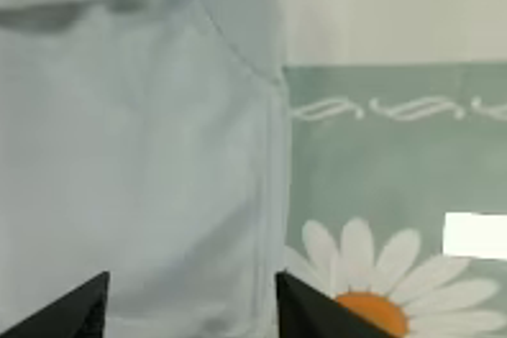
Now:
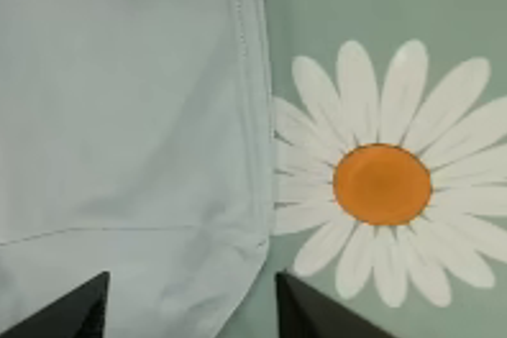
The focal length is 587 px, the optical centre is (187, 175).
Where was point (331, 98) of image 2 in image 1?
[333, 255]
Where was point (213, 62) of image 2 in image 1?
[233, 214]
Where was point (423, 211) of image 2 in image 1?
out of view
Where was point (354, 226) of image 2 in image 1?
out of view
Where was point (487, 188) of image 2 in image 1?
out of view
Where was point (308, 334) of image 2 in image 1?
on the gripper
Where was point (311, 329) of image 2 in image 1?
on the gripper
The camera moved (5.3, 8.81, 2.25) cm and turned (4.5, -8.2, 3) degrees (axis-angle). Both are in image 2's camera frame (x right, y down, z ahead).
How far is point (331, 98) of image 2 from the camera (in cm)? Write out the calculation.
Match in image 1: (333, 255)
Lens distortion: small
Corrected for the turn = (333, 255) rotated by (-4.5, 8.2, -3) degrees = (435, 297)
Shift in y = 297 - 98 = 199 px
Pixels from centre = 297 - 175 = 122 px
Depth = (focal length × move down - pixels from centre × move ahead) / shift = (587 × 8.81 - 122 × 2.25) / 199 = (5171.47 - 274.5) / 199 = 4896.97 / 199 = 24.6 cm
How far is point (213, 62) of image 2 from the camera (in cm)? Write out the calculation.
Match in image 1: (233, 214)
Lens distortion: small
Corrected for the turn = (233, 214) rotated by (-4.5, 8.2, -3) degrees = (323, 257)
Shift in y = 257 - 62 = 195 px
Pixels from centre = 257 - 175 = 82 px
Depth = (focal length × move down - pixels from centre × move ahead) / shift = (587 × 8.81 - 82 × 2.25) / 195 = (5171.47 - 184.5) / 195 = 4986.97 / 195 = 25.6 cm
